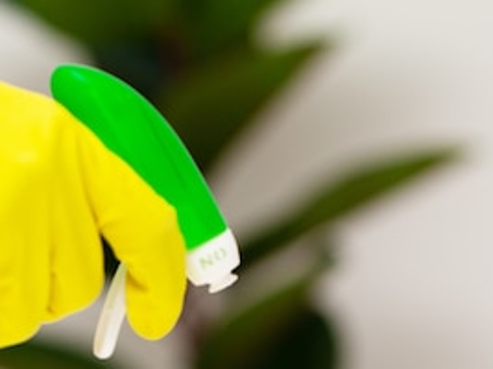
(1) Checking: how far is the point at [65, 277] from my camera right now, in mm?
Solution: Approximately 738 mm.
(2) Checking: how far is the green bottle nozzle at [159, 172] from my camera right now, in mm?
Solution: Approximately 752 mm.
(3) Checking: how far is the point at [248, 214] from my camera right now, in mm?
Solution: Approximately 1896 mm.
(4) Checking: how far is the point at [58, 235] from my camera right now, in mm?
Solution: Approximately 728 mm.
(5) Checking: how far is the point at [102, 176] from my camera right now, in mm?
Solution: Approximately 730 mm.
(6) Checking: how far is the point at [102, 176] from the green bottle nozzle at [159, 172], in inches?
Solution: Just about 1.1 in.
